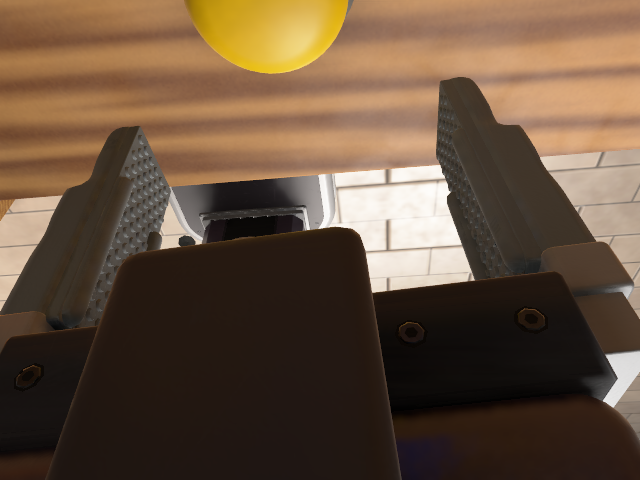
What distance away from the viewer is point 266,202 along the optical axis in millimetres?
1104

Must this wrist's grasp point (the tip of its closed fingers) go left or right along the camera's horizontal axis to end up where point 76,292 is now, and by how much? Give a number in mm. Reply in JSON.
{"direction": "left", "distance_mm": 44}

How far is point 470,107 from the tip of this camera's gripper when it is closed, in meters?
0.057

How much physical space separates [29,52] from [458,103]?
0.197 meters

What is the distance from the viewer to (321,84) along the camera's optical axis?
0.729ft

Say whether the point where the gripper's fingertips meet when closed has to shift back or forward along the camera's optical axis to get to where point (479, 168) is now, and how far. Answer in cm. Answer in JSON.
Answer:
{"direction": "back", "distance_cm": 4.4}

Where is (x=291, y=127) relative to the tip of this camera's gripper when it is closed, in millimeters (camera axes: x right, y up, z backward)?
(-6, 25, -85)

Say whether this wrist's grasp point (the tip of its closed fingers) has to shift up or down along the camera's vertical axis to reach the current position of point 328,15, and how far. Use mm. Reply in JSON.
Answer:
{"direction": "up", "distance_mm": 42}

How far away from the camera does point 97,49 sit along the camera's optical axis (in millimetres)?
211

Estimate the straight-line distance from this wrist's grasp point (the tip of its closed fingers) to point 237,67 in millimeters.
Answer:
84

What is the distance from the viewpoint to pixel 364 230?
1.523 meters

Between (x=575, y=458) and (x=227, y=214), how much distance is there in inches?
43.47

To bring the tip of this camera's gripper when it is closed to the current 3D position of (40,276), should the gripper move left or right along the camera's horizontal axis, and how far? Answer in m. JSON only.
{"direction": "left", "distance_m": 0.054}

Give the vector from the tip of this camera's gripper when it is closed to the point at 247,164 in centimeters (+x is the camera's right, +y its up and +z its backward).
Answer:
(-3.2, 0.9, -10.3)

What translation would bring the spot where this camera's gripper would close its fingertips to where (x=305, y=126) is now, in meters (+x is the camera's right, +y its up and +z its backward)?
(0.001, 0.025, -0.085)

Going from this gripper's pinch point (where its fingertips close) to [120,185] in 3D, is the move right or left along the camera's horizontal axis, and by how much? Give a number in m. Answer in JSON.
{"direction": "left", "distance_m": 0.046}

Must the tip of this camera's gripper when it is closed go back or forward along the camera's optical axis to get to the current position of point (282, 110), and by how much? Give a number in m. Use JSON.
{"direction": "forward", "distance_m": 0.078}

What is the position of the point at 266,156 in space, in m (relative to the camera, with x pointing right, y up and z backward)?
(-0.029, 0.046, -0.253)

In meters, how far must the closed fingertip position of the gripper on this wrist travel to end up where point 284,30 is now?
0.038

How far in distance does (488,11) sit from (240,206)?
3.134 feet
